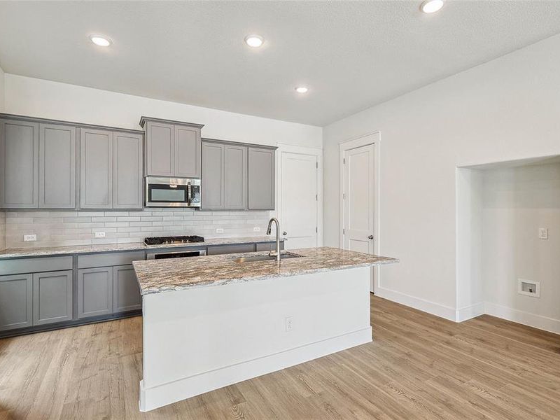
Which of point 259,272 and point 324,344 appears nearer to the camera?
point 259,272

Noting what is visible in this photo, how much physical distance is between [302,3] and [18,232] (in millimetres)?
3972

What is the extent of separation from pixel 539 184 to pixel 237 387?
377 cm

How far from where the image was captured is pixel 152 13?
8.17ft

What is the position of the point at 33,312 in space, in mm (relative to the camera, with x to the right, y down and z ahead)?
(-2604, 1081, 3199)

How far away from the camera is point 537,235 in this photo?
345 cm

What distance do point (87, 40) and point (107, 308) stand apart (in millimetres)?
2841

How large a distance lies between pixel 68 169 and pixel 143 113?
4.25 ft

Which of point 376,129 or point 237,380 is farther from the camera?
point 376,129

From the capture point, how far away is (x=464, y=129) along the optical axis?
3576mm

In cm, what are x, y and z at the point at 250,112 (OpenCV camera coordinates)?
(-49, -161, 504)

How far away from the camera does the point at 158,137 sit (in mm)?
3999

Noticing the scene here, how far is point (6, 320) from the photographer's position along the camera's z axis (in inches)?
121

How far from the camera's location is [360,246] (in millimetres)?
5015

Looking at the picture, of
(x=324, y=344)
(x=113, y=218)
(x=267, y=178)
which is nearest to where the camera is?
(x=324, y=344)

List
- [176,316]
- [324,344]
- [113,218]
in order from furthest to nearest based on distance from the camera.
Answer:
[113,218], [324,344], [176,316]

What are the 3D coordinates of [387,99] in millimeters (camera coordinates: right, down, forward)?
(1552, -1605, 4427)

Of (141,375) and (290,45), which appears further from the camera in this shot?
(290,45)

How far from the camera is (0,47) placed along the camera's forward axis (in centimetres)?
300

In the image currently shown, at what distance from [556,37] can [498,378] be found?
3.07m

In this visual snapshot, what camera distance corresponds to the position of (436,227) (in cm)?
387

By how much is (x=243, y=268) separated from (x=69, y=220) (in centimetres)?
286

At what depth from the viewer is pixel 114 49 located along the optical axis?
3.03 meters
